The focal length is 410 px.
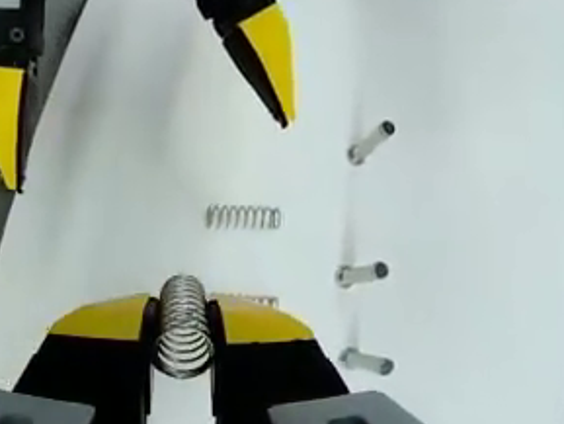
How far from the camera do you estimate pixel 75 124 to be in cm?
28.2

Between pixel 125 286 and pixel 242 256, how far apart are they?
3.35 inches

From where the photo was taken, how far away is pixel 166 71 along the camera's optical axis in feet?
1.02

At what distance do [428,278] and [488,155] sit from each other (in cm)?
14.5

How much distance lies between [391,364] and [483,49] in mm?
361

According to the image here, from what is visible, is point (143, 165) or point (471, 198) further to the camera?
point (471, 198)

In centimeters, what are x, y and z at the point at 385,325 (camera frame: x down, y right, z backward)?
(9.2, 8.5, -31.6)

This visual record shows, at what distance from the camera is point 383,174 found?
343 mm

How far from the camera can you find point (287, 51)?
158mm

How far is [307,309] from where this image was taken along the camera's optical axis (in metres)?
0.30

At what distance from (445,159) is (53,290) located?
0.34 metres

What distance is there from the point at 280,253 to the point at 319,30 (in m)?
0.21

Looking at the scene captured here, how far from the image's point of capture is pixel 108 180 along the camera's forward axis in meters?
0.28

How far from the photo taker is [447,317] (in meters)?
0.33

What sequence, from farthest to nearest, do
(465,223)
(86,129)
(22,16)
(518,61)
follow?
(518,61)
(465,223)
(86,129)
(22,16)

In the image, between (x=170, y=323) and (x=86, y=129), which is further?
(x=86, y=129)

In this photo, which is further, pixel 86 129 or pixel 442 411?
pixel 442 411

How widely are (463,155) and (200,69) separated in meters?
0.26

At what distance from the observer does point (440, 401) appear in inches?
12.45

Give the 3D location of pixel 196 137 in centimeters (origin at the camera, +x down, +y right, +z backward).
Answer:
(-5.7, -6.5, -30.7)

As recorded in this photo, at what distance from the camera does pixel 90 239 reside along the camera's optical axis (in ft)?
0.89

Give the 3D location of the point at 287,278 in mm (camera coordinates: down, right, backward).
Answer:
(49, 6, -303)

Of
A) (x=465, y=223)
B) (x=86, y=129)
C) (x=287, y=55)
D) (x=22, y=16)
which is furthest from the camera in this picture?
(x=465, y=223)
